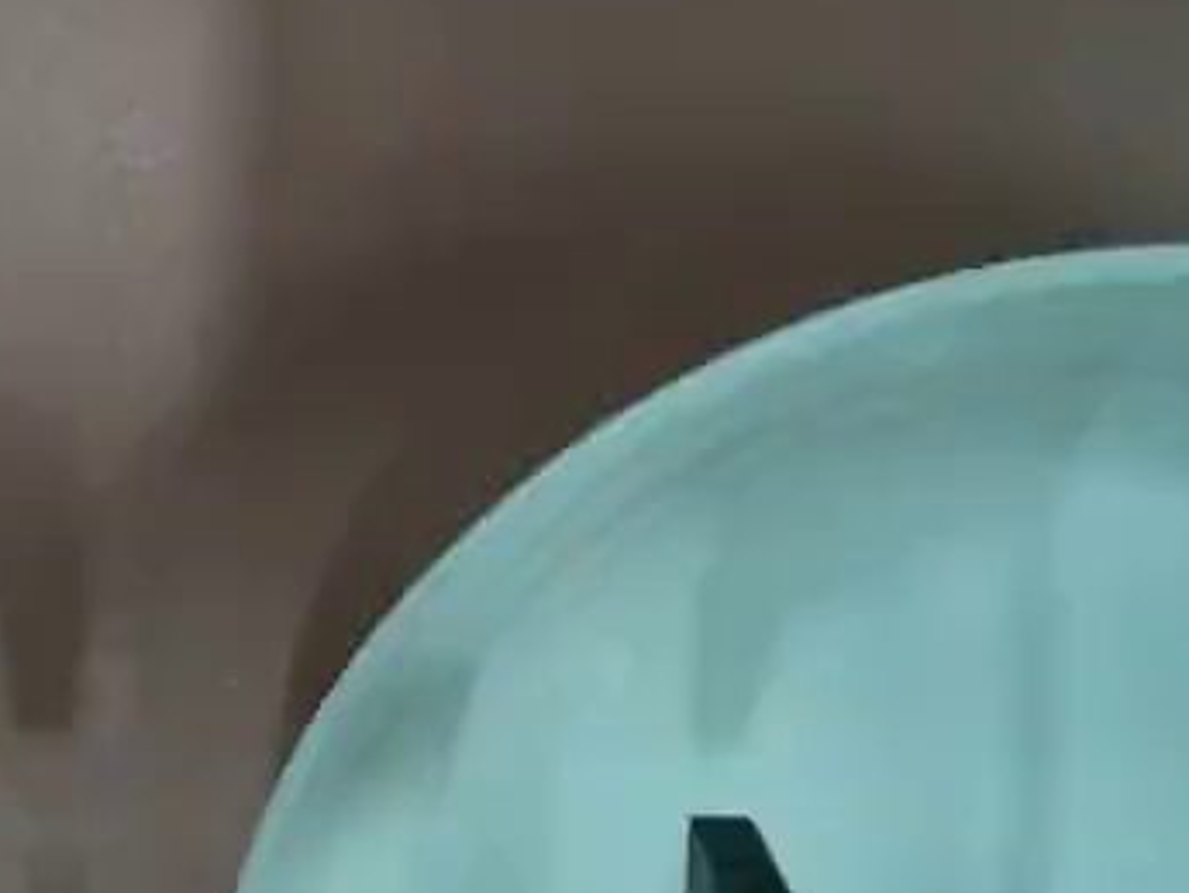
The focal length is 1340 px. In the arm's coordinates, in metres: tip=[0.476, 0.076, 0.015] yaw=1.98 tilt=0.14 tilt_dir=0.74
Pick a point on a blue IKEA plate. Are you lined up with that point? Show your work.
Blue IKEA plate: pixel (1066, 584)
Going straight down, the gripper lands at: (339, 832)
Error right in the image: about 0.092 m
Error up in the image: about 0.024 m
Image right, in the arm's axes = (cos(yaw), sin(yaw)) = (cos(1.98), sin(1.98)) = (-0.398, 0.917)
Image up, in the arm's axes = (-sin(yaw), cos(yaw)) = (-0.917, -0.398)
Move = error right * image right + error up * image up = 0.092 * (-0.398, 0.917) + 0.024 * (-0.917, -0.398) = (-0.059, 0.075) m
New position = tip + move = (0.476, 0.076) + (-0.059, 0.075) = (0.417, 0.151) m
Distance to move = sqrt((-0.059)^2 + 0.075^2) = 0.095 m
Lined up (within 0.02 m)? 0.095 >= 0.02, so no
